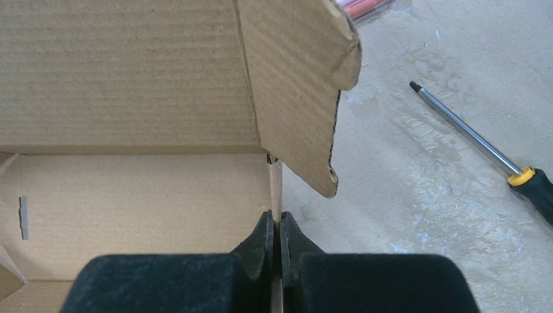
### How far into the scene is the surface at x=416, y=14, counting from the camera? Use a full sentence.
The camera is separated from the surface at x=416, y=14 by 22.5 cm.

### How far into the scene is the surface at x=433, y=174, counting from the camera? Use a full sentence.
The camera is separated from the surface at x=433, y=174 by 21.7 cm.

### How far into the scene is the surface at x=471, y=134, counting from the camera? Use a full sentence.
The camera is separated from the surface at x=471, y=134 by 20.8 cm.

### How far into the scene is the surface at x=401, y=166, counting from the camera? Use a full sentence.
The camera is separated from the surface at x=401, y=166 by 22.1 cm.

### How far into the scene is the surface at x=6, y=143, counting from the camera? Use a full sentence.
The camera is separated from the surface at x=6, y=143 by 17.3 cm.

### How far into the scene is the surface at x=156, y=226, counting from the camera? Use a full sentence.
The camera is separated from the surface at x=156, y=226 by 18.9 cm.

